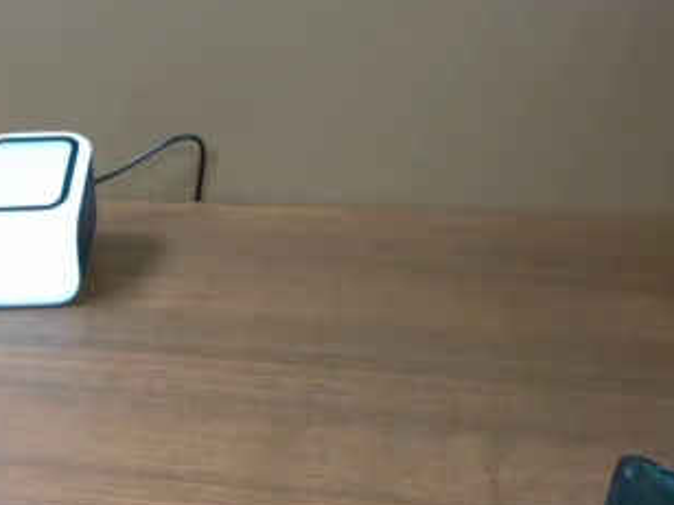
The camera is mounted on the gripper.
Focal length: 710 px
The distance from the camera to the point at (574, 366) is 17.2 in.
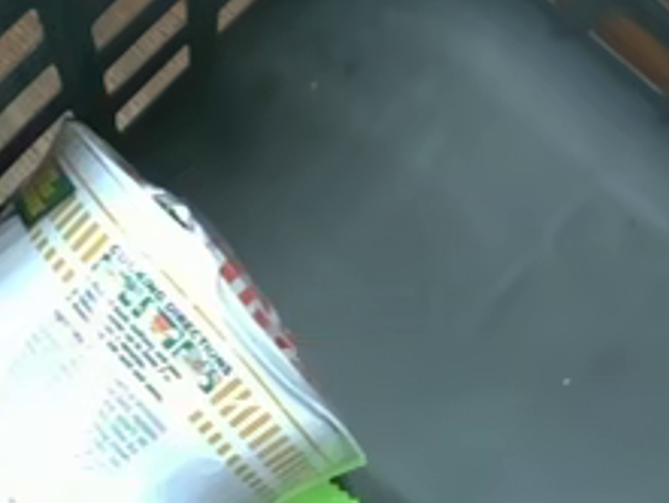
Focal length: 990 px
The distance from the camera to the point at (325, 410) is 7.2 in.
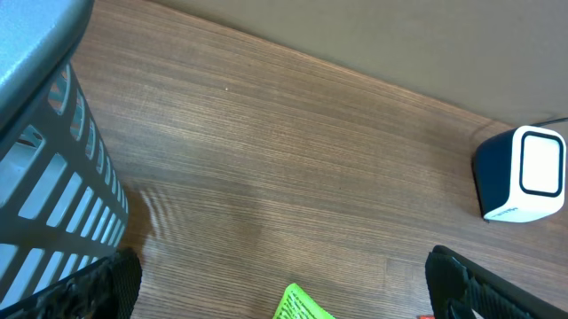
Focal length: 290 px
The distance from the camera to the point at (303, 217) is 14.1 in.
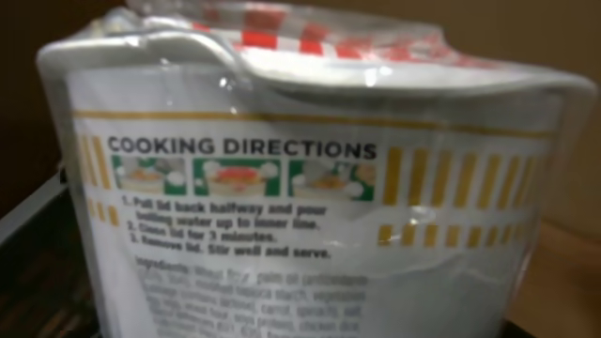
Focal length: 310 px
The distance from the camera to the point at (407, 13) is 16.2 in.
